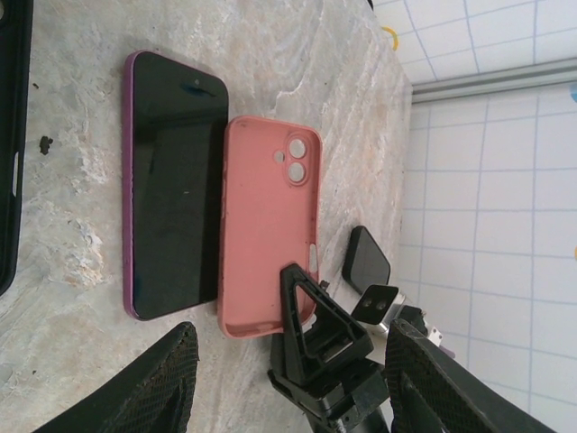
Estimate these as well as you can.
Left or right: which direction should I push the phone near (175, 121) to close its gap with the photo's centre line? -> Right.
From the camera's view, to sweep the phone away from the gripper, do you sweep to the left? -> Yes.
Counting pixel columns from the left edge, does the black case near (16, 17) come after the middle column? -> No.
